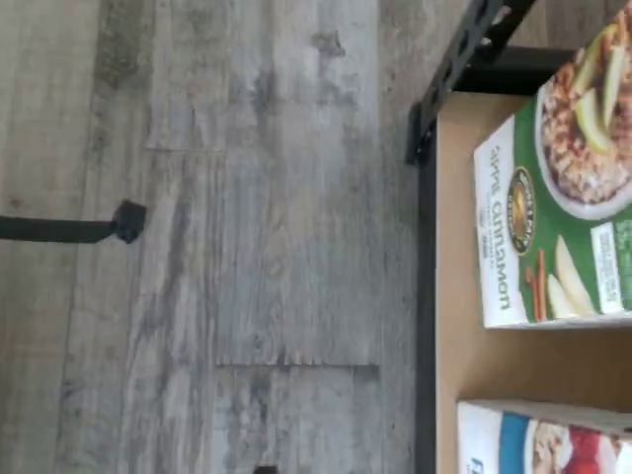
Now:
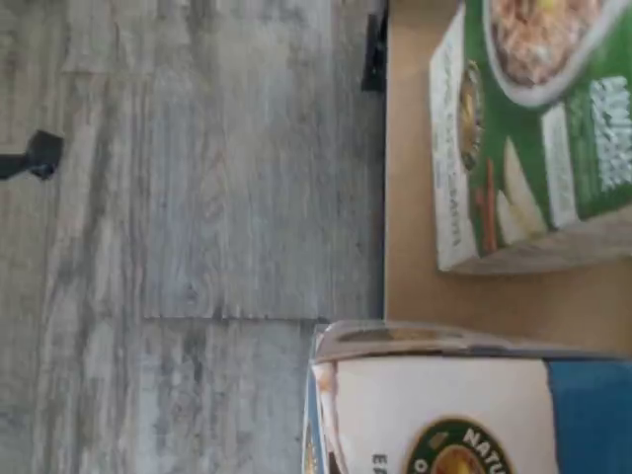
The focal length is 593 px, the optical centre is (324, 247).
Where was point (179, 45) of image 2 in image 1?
[247, 126]
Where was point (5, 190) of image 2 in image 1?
[94, 252]
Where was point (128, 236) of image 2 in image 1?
[203, 291]
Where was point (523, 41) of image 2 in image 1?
[575, 168]
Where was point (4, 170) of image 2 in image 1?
[93, 235]
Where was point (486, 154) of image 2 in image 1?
[537, 243]
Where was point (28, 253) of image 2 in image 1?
[114, 306]
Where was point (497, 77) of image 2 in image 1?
[548, 186]
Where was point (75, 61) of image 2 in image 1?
[156, 139]
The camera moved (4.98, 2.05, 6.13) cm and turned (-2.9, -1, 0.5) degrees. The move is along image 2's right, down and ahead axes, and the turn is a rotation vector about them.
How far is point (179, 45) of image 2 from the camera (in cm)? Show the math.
In image 1: (247, 126)
Lens distortion: small
With the camera's turn undone = (247, 126) rotated by (2.9, 1, -0.5) degrees = (255, 95)
Parallax in x = 255 - 179 = 76 px
Pixels from centre = 255 - 324 = -69 px
Depth = (focal length * move right - pixels from centre * move ahead) / parallax = (593 * 4.98 - (-69) * 6.13) / 76 = (2953.14 - (-422.97)) / 76 = 3376.11 / 76 = 44.4 cm
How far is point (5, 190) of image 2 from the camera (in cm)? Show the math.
In image 1: (94, 252)
Lens distortion: small
With the camera's turn undone = (94, 252) rotated by (2.9, 1, -0.5) degrees = (106, 224)
Parallax in x = 106 - 5 = 101 px
Pixels from centre = 106 - 324 = -218 px
Depth = (focal length * move right - pixels from centre * move ahead) / parallax = (593 * 4.98 - (-218) * 6.13) / 101 = (2953.14 - (-1336.34)) / 101 = 4289.48 / 101 = 42.5 cm
